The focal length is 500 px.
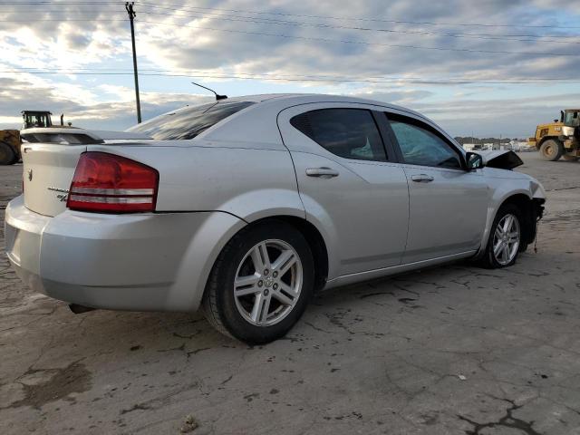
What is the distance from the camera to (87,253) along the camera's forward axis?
2.48 metres

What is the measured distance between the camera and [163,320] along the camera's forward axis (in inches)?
139

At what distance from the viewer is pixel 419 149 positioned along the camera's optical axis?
4133 mm

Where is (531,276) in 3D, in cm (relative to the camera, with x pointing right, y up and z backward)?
(224, -55, -465)

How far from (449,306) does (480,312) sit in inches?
8.8

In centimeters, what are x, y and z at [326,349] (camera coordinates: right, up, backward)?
(22, -78, -298)

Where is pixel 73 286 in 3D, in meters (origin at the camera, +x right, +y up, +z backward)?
(-1.10, -0.35, -2.55)

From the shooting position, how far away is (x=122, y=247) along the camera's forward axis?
2.51 metres

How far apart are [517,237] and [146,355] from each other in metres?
3.86

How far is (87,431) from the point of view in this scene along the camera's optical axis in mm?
2150

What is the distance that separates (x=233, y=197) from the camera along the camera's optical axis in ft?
9.20

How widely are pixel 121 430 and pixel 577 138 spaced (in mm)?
27913

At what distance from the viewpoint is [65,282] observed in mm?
2553

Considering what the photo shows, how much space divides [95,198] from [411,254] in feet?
7.95

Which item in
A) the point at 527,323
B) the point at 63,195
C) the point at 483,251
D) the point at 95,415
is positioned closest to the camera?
the point at 95,415

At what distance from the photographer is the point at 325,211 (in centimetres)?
325

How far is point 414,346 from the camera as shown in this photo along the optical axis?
119 inches

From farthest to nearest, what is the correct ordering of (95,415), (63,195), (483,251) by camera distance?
1. (483,251)
2. (63,195)
3. (95,415)

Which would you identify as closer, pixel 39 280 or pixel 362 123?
pixel 39 280

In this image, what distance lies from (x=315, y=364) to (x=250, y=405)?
1.77 ft

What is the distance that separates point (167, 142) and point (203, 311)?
3.25 feet

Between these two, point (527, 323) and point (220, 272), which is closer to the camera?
point (220, 272)

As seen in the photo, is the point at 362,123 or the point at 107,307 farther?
the point at 362,123
